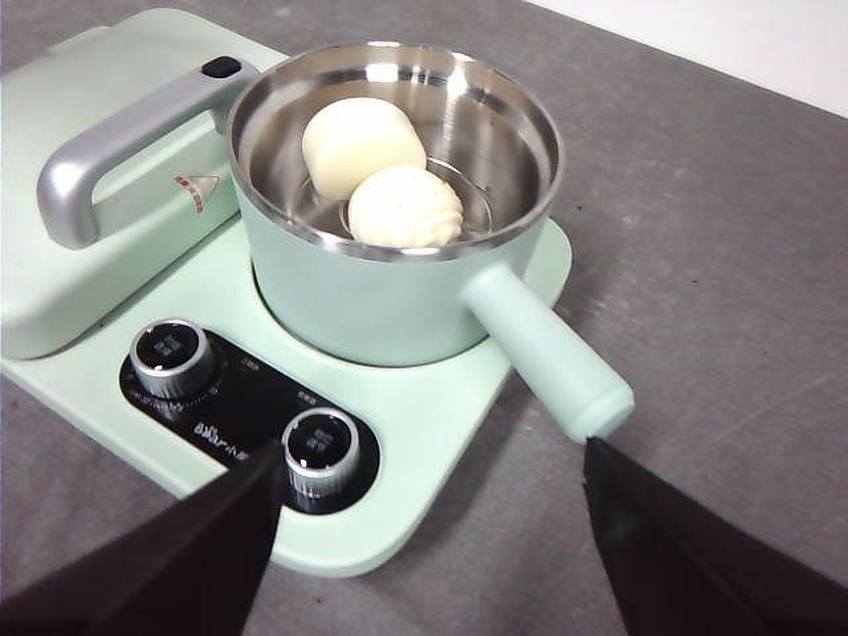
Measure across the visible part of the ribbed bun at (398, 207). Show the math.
Physical span ≈ 5.6 cm
Edge pixels: (347, 207), (461, 207)
Apparent span = 461 − 347 = 114 px
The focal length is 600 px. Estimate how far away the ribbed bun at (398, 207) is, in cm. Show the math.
Depth = focal length × physical span / apparent span = 600 × 5.6 / 114 = 29.5 cm
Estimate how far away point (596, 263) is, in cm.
44.0
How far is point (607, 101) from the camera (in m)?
0.574
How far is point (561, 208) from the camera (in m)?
0.474
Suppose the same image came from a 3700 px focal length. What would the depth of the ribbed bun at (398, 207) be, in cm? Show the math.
Depth = focal length × physical span / apparent span = 3700 × 5.6 / 114 = 181.8 cm
